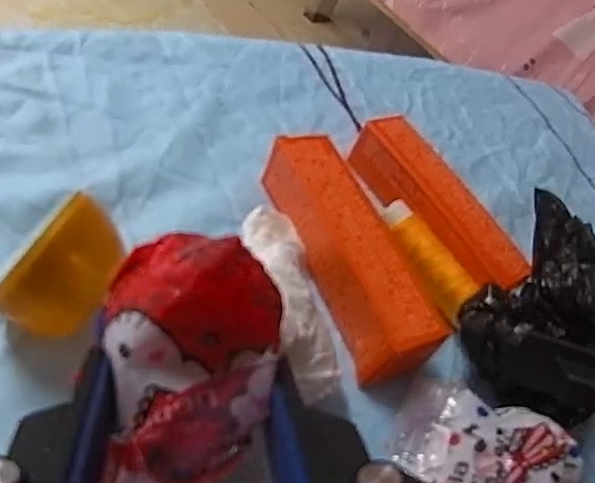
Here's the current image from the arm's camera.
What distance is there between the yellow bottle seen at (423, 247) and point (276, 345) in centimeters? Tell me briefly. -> It's about 11.1 cm.
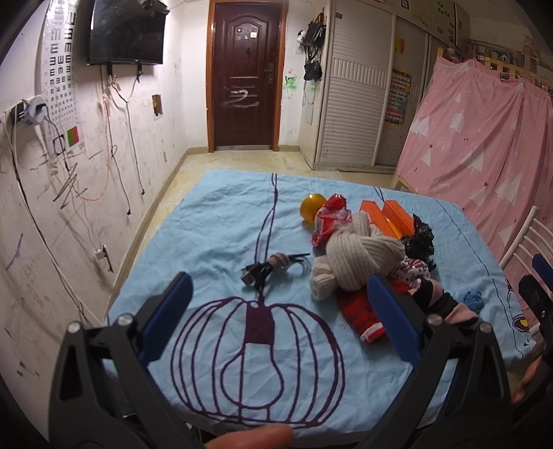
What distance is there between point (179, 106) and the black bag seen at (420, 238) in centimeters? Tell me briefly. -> It's about 251.4 cm.
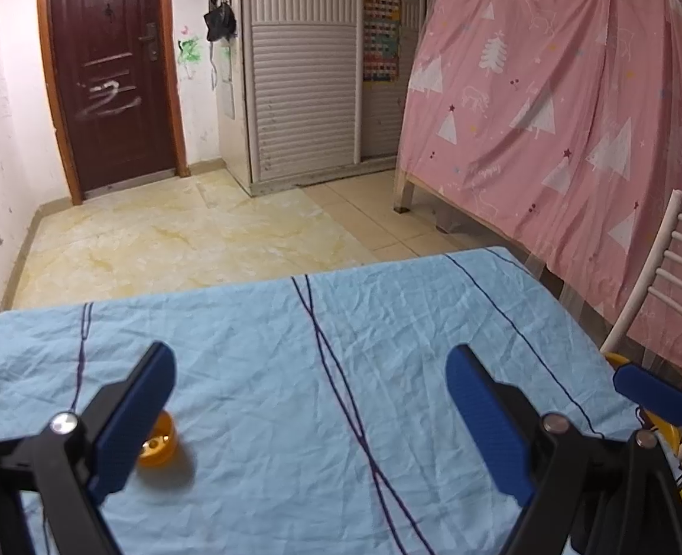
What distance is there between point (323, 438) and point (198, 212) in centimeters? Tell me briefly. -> It's about 197.3 cm.
